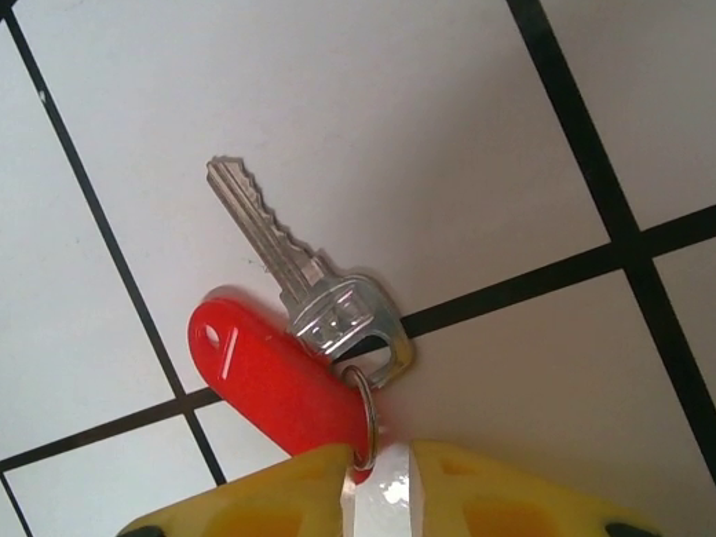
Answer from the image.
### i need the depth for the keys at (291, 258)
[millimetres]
It's roughly 101 mm from the lens.

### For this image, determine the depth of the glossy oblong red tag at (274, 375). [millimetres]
It's roughly 104 mm from the lens.

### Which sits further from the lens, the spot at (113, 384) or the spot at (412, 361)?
Farther: the spot at (113, 384)

